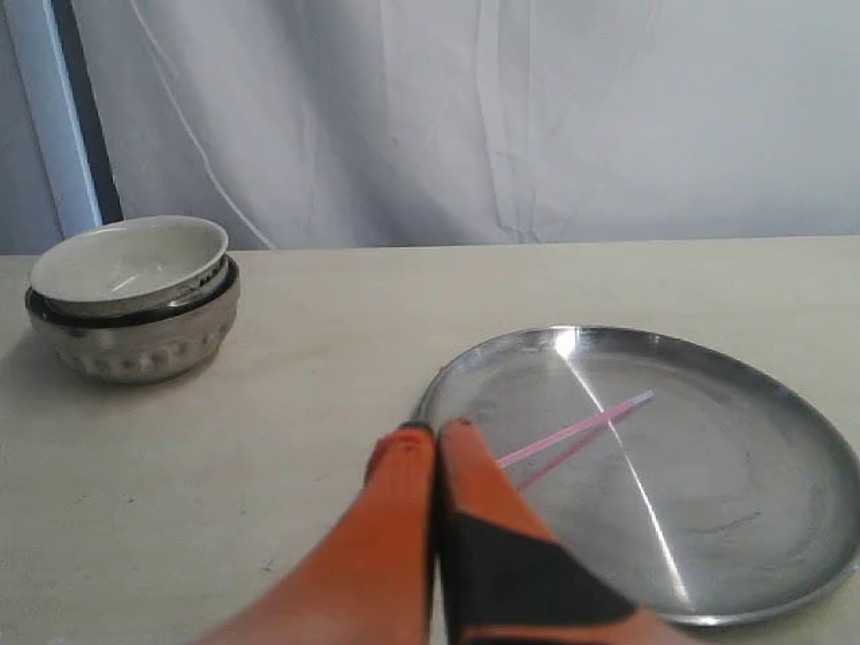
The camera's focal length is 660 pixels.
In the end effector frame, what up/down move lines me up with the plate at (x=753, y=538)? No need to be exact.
Down 0.18 m
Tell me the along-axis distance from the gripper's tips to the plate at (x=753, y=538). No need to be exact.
0.19 m
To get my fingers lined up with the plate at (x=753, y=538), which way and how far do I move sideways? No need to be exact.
Right 0.17 m
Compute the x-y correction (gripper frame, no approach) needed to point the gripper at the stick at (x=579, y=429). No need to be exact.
Right 0.10 m, then down 0.17 m
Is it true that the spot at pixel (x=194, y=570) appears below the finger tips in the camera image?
Yes
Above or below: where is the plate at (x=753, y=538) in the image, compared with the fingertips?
Below
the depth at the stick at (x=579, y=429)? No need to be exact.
0.44 m
